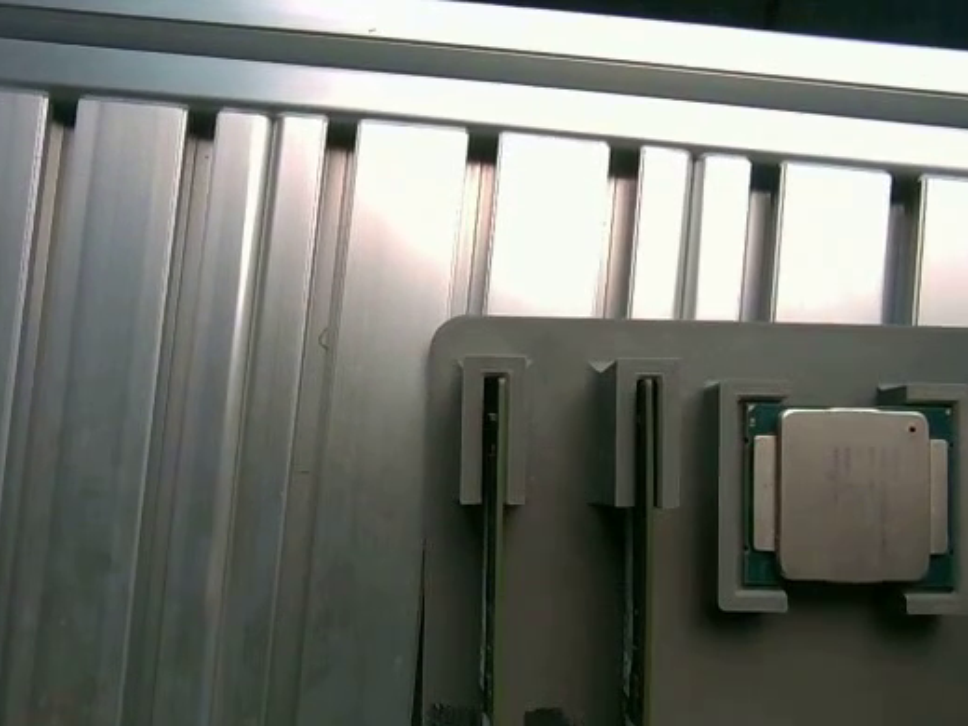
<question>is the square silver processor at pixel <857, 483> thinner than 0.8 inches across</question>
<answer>no</answer>
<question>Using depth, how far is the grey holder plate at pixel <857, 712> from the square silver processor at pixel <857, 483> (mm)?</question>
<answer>63</answer>
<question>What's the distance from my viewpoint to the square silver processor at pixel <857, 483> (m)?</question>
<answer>0.180</answer>
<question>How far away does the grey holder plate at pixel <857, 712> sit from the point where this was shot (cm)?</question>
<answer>19.2</answer>
